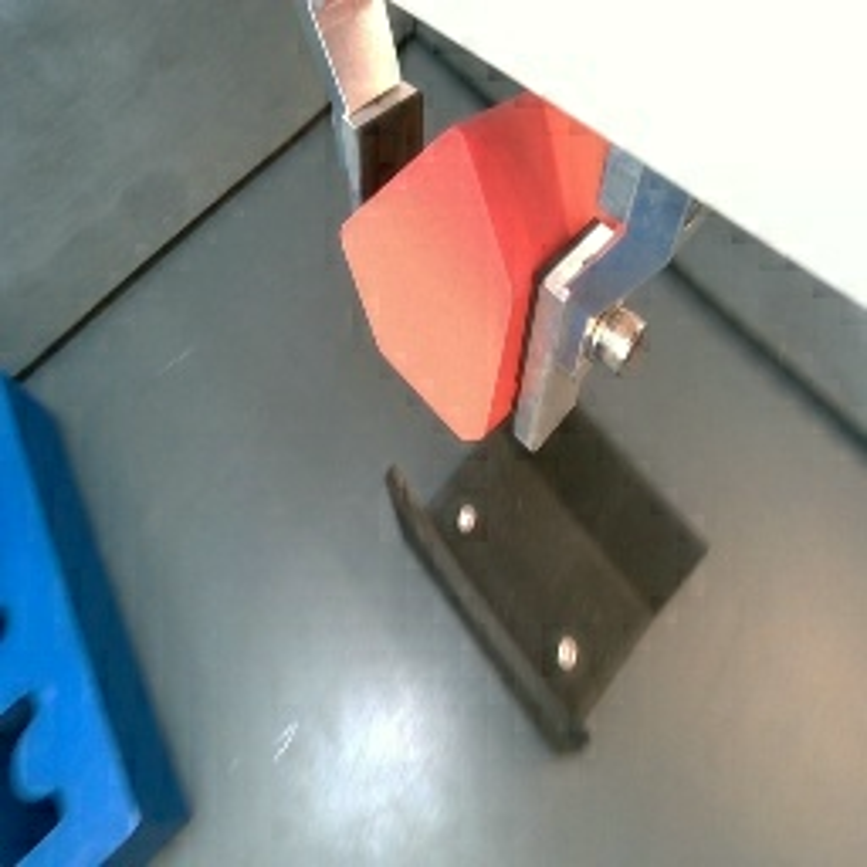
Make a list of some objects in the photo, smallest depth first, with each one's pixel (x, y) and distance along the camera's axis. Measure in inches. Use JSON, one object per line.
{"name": "blue plastic block", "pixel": [86, 777], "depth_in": 9.3}
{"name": "black metal bracket", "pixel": [560, 557], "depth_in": 11.6}

